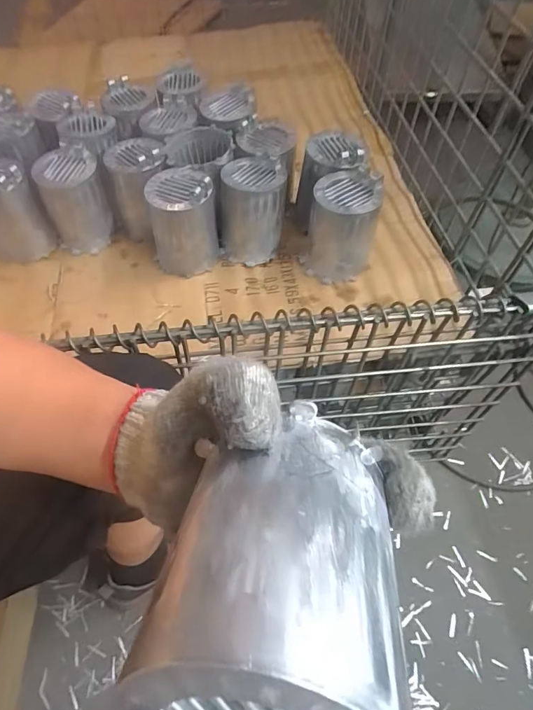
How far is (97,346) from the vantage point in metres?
0.415

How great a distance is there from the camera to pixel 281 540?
128 mm

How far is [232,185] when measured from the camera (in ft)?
1.805

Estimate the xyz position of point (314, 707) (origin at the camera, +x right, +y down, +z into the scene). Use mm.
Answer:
(11, 85, 97)

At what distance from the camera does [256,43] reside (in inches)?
42.93

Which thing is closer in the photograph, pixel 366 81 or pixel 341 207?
pixel 341 207

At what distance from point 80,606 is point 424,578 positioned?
24.13 inches

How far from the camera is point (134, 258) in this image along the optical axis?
61.8 cm

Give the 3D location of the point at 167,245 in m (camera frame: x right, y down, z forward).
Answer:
(-0.139, -0.148, 0.571)

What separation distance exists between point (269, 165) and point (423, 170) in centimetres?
26.8

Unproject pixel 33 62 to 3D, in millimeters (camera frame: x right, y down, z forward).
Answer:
(-563, -698, 1003)

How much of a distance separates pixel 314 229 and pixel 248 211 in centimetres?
9.1

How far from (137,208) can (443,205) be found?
0.449 m

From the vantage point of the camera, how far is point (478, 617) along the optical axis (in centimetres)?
71.3

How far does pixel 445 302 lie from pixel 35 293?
0.529m

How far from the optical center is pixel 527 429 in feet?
2.885

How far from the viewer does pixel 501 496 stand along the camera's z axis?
0.823 m

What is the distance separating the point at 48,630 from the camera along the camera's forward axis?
0.673 meters

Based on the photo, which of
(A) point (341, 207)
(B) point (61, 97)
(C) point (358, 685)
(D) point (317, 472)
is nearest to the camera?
(C) point (358, 685)

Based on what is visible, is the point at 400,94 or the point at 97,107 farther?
the point at 400,94

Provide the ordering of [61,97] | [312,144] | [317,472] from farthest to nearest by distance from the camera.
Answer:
1. [61,97]
2. [312,144]
3. [317,472]

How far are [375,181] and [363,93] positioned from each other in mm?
450

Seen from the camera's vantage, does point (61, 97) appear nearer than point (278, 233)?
No
